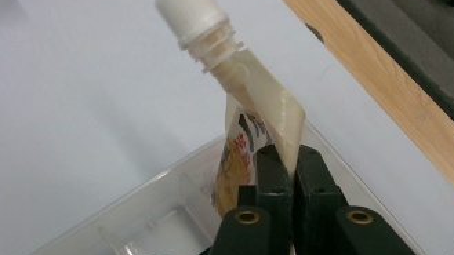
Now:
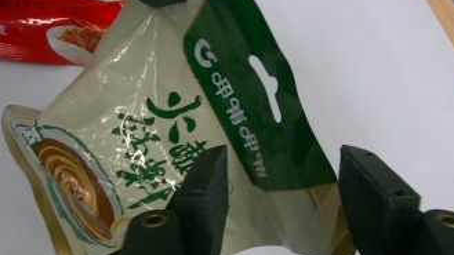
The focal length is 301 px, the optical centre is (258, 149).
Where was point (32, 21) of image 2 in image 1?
out of view
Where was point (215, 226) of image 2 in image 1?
on the gripper
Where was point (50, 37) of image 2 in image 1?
out of view
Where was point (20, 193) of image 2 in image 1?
out of view
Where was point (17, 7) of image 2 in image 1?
out of view
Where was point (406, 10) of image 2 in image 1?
out of view
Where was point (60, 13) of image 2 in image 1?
out of view
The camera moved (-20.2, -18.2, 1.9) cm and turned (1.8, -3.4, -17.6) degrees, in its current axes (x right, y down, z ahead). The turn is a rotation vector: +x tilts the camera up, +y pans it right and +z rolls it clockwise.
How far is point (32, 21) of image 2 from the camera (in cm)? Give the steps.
In image 1: out of view, so can't triangulate
Depth by eye ~ 19.3 cm
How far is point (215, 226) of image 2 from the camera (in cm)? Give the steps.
In image 1: it moves with the camera, so can't triangulate
Depth by eye ~ 8.0 cm
